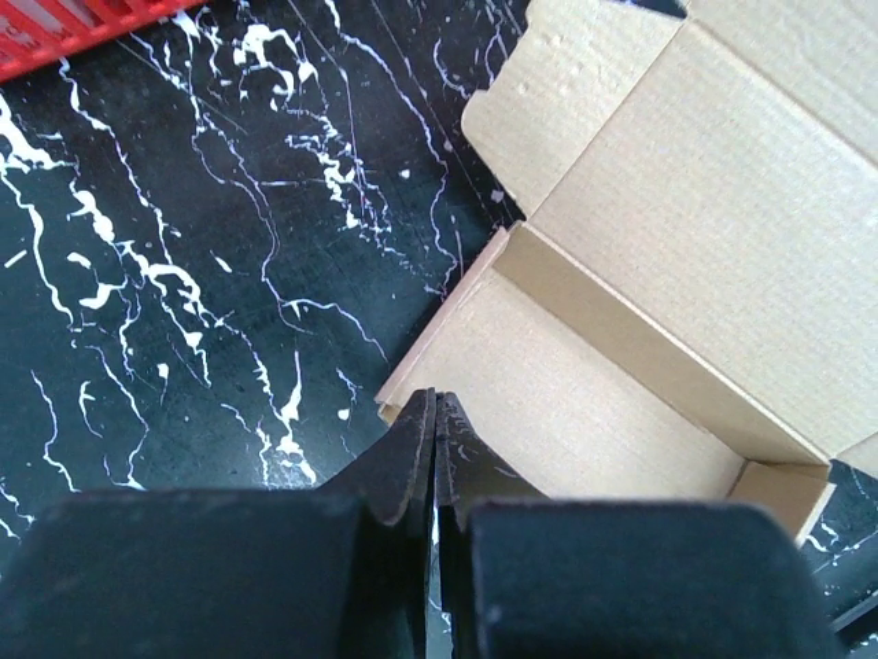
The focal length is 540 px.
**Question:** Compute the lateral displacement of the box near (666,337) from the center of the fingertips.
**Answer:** Right 3.9 in.

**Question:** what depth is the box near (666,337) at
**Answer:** About 9.0 in.

